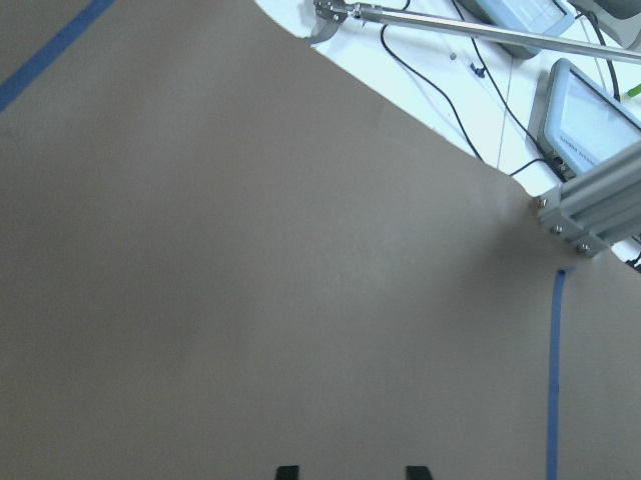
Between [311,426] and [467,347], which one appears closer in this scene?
[311,426]

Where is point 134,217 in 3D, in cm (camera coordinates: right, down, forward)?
(-10.9, -1.5, 27.3)

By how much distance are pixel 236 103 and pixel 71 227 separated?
0.15 meters

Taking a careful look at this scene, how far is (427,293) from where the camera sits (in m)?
0.35

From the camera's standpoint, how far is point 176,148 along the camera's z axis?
30.7 centimetres

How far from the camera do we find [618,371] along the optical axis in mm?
412

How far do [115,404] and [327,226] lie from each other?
0.18 metres

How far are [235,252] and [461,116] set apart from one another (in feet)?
1.39

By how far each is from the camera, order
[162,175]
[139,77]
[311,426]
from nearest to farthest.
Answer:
[311,426] < [162,175] < [139,77]

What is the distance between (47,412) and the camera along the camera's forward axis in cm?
21.4

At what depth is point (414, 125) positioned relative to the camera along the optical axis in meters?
0.43

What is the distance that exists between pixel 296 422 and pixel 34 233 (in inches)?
6.89

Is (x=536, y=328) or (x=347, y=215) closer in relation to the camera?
(x=347, y=215)

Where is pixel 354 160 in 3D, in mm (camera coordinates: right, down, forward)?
(27, -66, 376)

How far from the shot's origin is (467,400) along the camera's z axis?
0.32 metres

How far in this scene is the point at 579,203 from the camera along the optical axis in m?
0.39

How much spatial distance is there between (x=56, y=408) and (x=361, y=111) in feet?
1.02

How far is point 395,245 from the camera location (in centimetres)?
35.7

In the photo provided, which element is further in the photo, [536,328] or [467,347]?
[536,328]

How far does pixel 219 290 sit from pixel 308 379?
75mm

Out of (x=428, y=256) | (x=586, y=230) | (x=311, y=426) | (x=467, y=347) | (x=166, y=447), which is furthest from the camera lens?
(x=586, y=230)

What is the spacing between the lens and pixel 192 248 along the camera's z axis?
0.28 m

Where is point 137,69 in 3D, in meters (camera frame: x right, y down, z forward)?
(-0.126, -0.119, 0.319)
